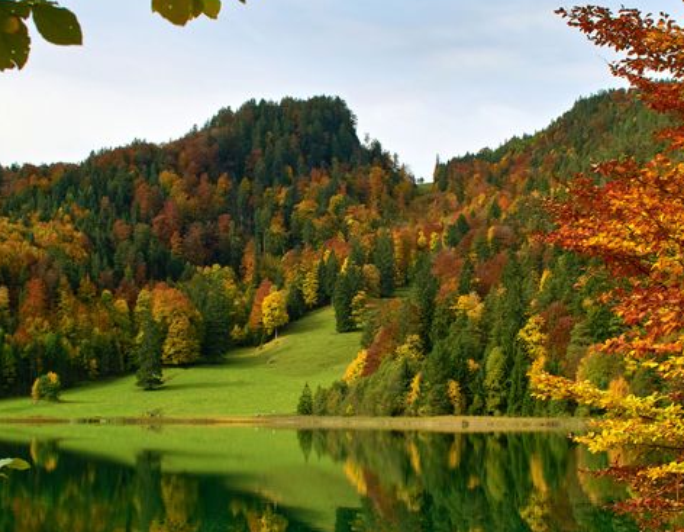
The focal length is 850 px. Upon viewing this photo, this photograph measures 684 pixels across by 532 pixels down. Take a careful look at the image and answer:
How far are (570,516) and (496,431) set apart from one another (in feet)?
131

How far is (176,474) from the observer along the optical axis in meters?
39.3

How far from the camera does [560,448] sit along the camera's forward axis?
50.5 m

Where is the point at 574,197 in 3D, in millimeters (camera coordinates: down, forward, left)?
(-711, 8808, -2431)

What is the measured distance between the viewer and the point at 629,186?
825cm

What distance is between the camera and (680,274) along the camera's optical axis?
7592 millimetres

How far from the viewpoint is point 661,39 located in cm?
833

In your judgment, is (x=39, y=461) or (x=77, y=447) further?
(x=77, y=447)

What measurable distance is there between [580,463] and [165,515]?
74.5 ft

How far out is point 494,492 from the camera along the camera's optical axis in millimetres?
32005

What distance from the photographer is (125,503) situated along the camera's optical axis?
3109 centimetres

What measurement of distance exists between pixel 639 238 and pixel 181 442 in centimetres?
5523

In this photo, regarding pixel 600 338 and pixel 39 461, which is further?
pixel 600 338

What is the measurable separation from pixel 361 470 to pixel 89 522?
52.3ft

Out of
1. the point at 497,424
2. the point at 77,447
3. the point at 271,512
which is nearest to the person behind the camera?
the point at 271,512

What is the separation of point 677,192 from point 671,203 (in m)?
0.43

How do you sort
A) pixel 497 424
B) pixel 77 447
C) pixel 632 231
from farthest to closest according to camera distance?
pixel 497 424 > pixel 77 447 > pixel 632 231

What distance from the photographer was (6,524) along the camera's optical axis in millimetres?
27059

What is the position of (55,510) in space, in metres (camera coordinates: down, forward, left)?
(8.53, 29.46, 9.96)

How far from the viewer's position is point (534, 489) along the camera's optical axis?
32.4 meters

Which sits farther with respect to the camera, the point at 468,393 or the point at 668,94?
the point at 468,393

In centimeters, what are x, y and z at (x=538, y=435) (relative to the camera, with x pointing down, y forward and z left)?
(1225, 6060, -1419)

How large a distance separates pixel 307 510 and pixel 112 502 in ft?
25.6
